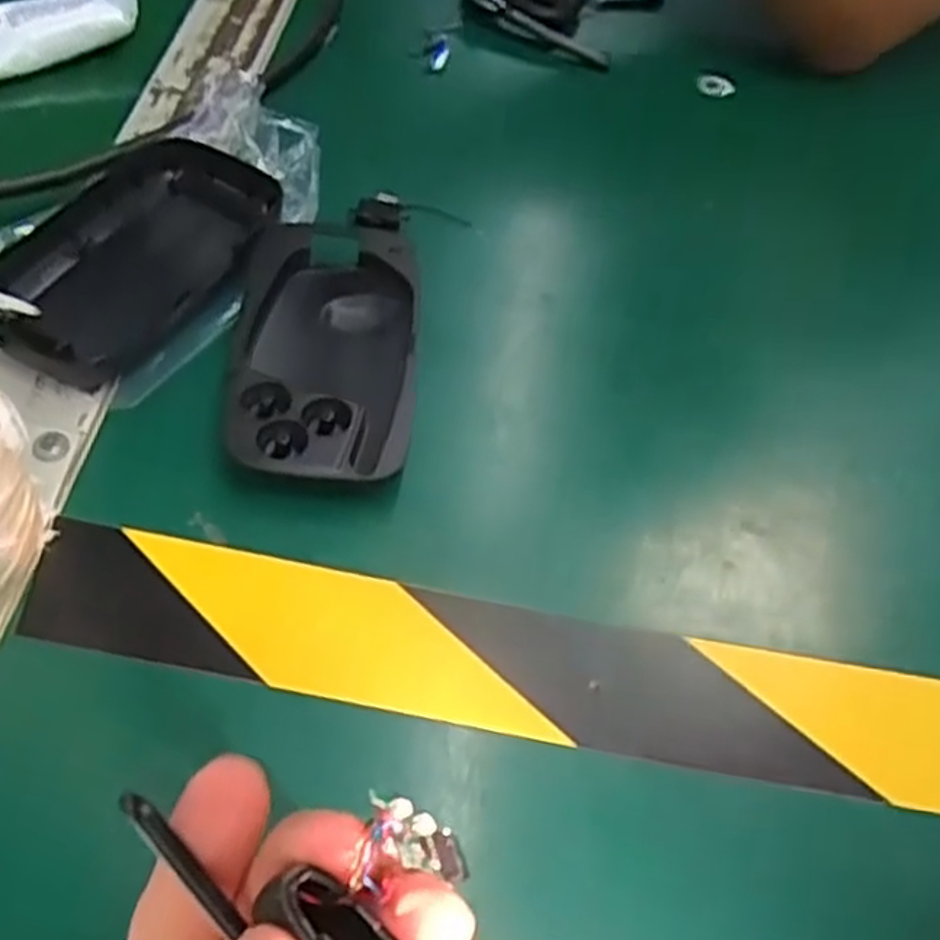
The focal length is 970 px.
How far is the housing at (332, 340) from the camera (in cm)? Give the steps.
Opposite edges: (315, 226), (315, 482)
Real size ~ 8.0 cm
Apparent size = 482 - 226 = 256 px
Distance from the camera = focal length * real size / apparent size = 970 * 8.0 / 256 = 30.3 cm
